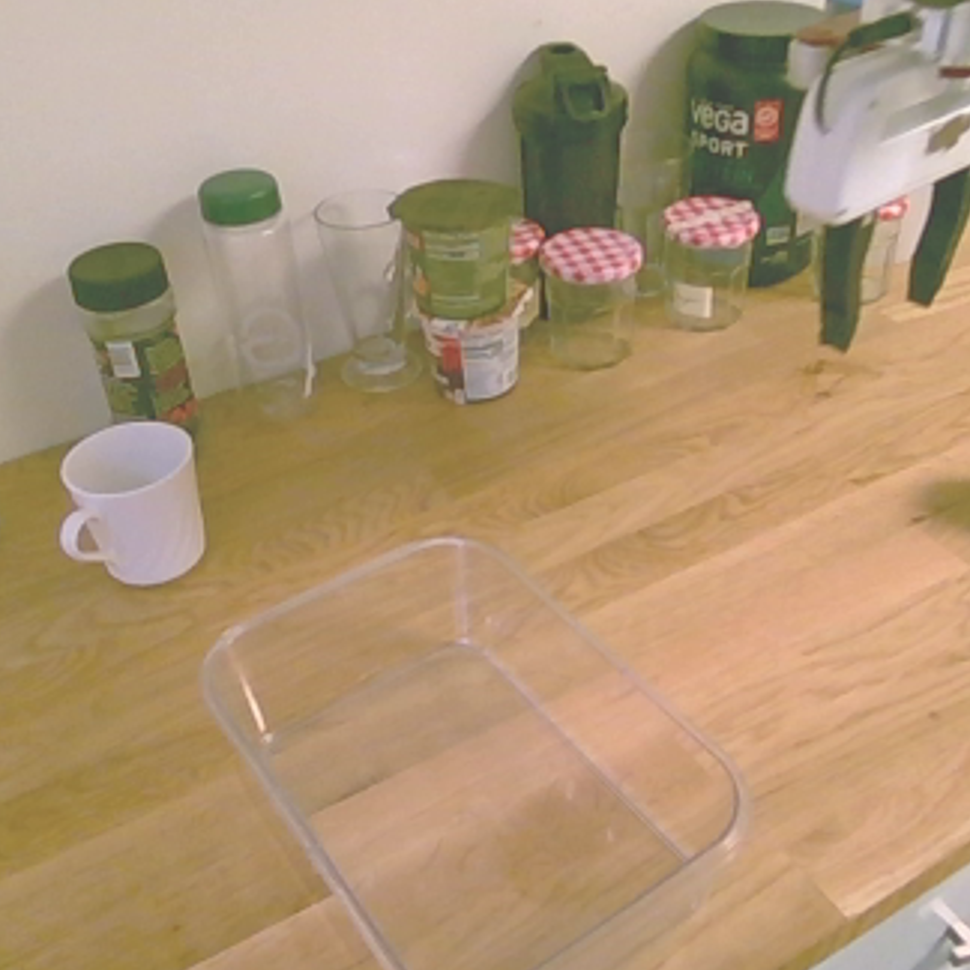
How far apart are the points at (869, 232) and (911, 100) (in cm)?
7.2
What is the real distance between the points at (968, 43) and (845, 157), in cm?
8.2
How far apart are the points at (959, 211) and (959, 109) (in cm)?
8.3
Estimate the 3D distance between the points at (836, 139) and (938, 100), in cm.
8.4
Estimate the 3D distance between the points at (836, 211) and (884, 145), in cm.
4.2
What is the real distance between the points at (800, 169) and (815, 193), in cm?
1.5
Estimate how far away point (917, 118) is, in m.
0.61
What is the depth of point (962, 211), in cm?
70.6
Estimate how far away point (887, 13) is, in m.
0.59
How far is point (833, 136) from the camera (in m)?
0.58
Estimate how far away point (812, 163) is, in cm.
59.3
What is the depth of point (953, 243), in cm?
71.8
